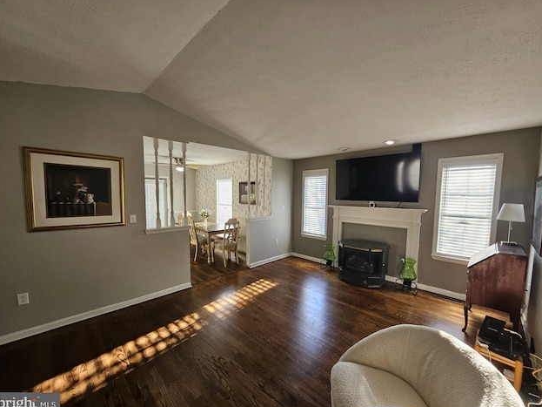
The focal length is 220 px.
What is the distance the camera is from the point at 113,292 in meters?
2.82

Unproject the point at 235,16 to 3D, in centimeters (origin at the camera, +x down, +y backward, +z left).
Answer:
(-132, -157, 25)

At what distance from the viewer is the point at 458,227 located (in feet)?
10.6

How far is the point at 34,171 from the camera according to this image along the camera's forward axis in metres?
2.27

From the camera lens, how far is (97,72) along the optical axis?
224 centimetres

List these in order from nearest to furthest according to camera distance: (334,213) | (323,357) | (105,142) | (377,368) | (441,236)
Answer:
1. (377,368)
2. (323,357)
3. (105,142)
4. (441,236)
5. (334,213)

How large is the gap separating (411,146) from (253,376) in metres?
3.83

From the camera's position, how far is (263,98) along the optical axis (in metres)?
2.58

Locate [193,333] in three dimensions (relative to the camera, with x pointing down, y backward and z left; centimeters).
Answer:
(142, -239, 85)

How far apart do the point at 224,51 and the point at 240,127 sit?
5.40 feet

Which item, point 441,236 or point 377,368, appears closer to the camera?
point 377,368

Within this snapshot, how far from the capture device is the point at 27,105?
222 centimetres

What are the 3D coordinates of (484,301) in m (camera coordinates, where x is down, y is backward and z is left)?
(1.08, -2.42, -2.36)

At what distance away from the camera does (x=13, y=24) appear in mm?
1495

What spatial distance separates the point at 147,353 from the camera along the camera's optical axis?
2075 millimetres

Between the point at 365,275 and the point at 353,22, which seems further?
the point at 365,275

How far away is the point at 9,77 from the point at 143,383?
119 inches

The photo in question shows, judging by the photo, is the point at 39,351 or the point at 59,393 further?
the point at 39,351

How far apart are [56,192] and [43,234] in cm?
47

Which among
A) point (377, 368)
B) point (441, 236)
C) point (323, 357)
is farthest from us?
point (441, 236)

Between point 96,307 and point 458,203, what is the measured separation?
5.09 m

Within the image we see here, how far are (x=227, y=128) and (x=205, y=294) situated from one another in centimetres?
265

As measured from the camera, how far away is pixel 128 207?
114 inches
